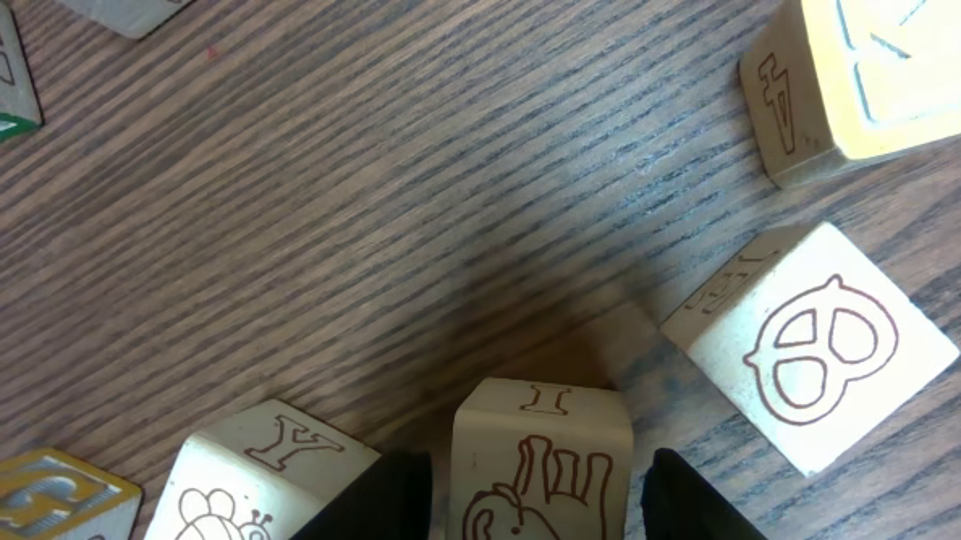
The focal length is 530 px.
**Question:** In image coordinates, must the lettered cube near 70,503 move up or down to reach the numbered cube near 879,75? Format: JSON
**Answer:** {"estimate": "up"}

**Question:** Where the numbered cube near 879,75 is the reference, is the lettered cube near 70,503 right or left of it in the photo? Format: JSON
**Answer:** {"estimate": "left"}

**Question:** To be at the numbered cube near 879,75, must the lettered cube near 70,503 go farther from the camera or closer to it? Format: JSON
**Answer:** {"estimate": "closer"}

